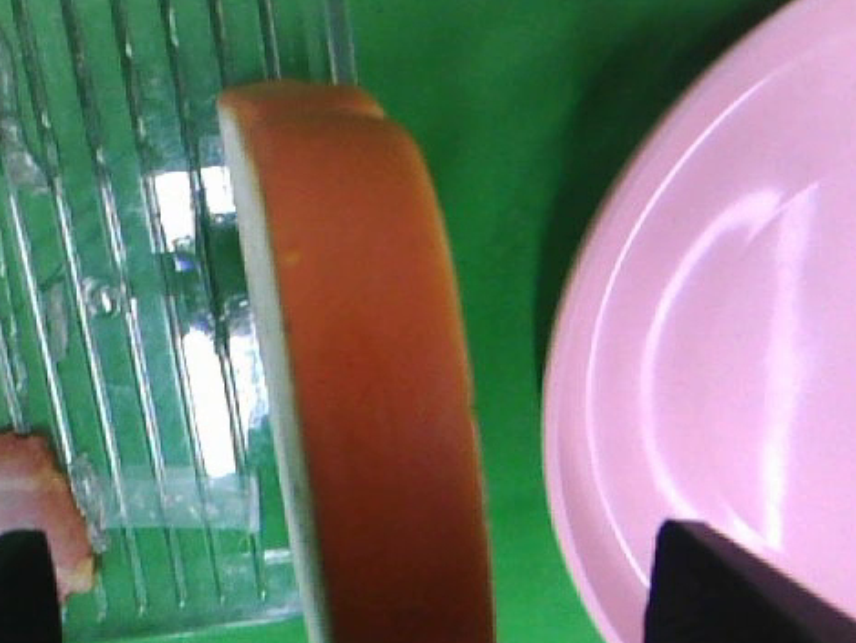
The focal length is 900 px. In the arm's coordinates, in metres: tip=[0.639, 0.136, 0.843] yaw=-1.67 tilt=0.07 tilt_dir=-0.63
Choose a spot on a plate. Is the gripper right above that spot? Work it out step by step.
Plate: at (741, 382)
Spot straight below the gripper: (349, 589)
Gap right in the picture ≈ 0.103 m
Gap up in the picture ≈ -0.005 m (as if seen from straight overhead; perspective puts the point's pixel above the landing spot)
Picture right, in the arm's axes = (cos(yaw), sin(yaw)) = (cos(-1.67), sin(-1.67)) = (-0.099, -0.995)
Picture up, in the arm's axes = (-sin(yaw), cos(yaw)) = (0.995, -0.099)
Move = gap right * picture right + gap up * picture up = 0.103 * (-0.099, -0.995) + (-0.005) * (0.995, -0.099) = (-0.015, -0.102) m
Goal = tip + move = (0.639, 0.136) + (-0.015, -0.102) = (0.624, 0.034) m
Distance to move = sqrt((-0.015)^2 + (-0.102)^2) = 0.103 m
Lined up (within 0.02 m)? 0.103 >= 0.02, so no
